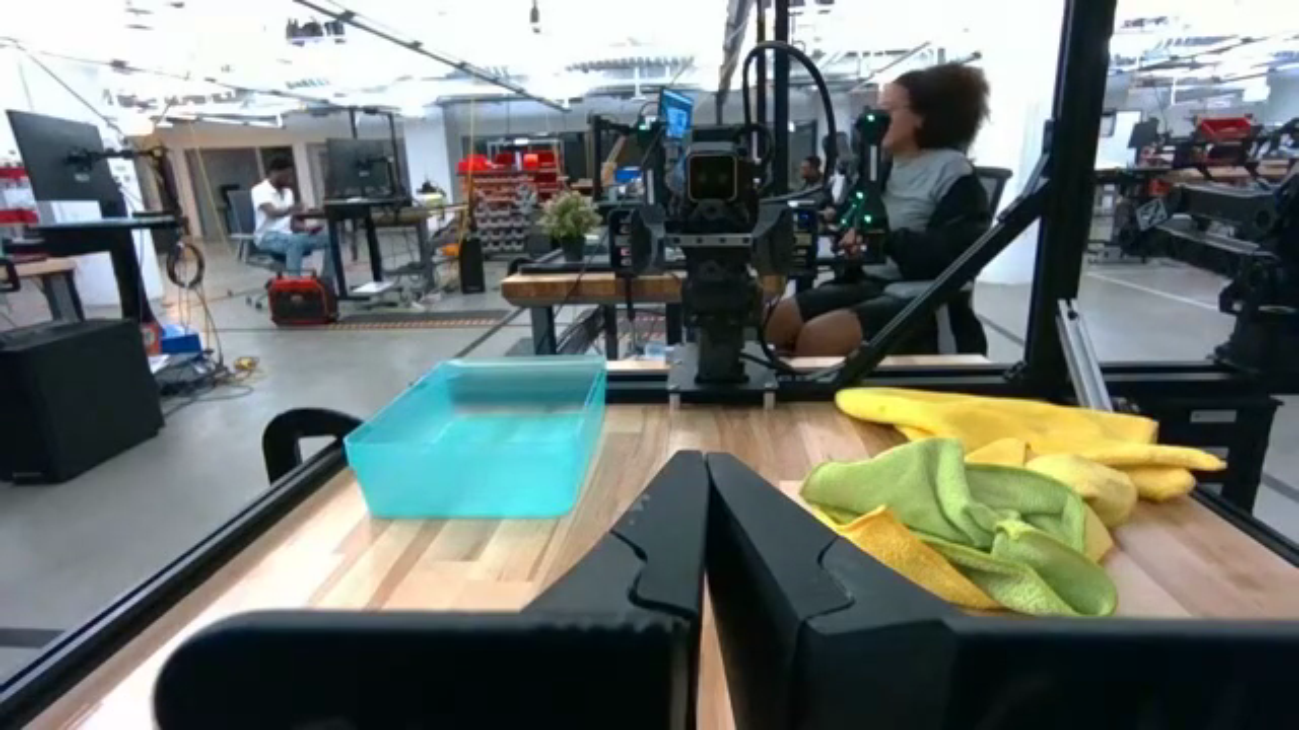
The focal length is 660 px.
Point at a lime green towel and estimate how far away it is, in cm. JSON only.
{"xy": [995, 516], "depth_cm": 41.7}
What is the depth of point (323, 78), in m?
4.677
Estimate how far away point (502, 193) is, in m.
4.753
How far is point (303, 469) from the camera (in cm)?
59.4
